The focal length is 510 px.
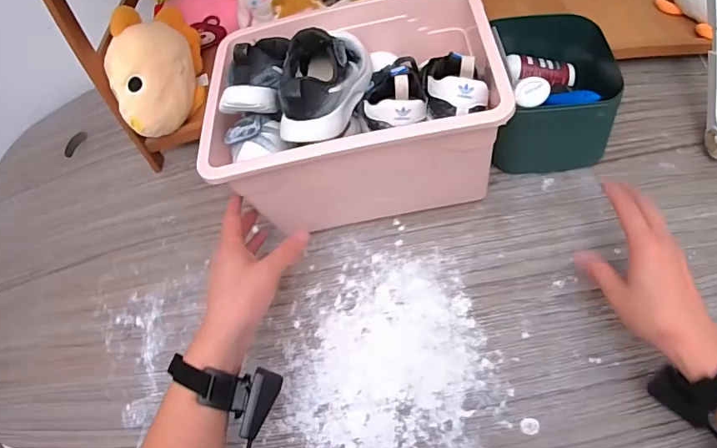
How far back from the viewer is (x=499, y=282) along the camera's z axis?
0.563 m

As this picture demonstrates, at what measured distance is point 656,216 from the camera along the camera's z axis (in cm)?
41.6

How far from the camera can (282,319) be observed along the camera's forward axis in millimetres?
606

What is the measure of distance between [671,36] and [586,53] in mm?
191

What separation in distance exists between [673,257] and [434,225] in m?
0.296

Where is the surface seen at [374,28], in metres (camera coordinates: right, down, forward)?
(0.013, -0.248, 0.618)

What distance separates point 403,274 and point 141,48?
1.521 ft

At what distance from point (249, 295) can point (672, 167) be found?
543 millimetres

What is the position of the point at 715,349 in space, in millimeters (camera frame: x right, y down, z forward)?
(295, 103, 343)

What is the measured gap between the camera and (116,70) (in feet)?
2.048

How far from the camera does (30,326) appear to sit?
0.712m

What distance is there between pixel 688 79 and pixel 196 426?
0.782 m

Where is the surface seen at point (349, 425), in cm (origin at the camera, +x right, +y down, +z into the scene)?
(-1.5, 21.5, 52.5)

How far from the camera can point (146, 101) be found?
0.642 m

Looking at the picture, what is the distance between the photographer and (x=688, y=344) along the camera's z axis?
1.152 feet

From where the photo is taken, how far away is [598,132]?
1.803ft

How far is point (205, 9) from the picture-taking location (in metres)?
0.761
